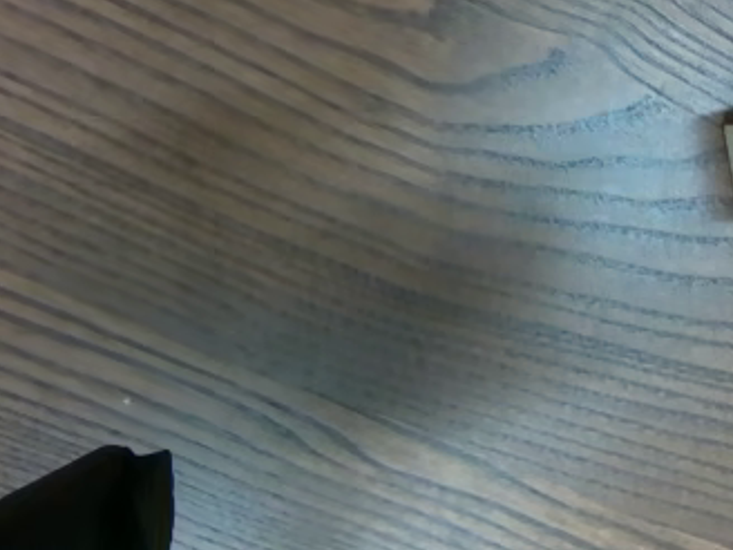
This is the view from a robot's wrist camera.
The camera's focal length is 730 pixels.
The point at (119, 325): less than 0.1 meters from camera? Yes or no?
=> no
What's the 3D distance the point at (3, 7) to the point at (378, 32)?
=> 0.100 meters
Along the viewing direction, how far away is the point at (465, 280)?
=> 0.214 meters
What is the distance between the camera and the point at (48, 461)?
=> 0.236 meters
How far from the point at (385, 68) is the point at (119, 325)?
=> 0.106 meters
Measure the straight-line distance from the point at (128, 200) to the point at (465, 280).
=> 0.098 meters
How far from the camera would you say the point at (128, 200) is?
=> 0.218 meters
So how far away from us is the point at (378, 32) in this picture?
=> 0.202 meters
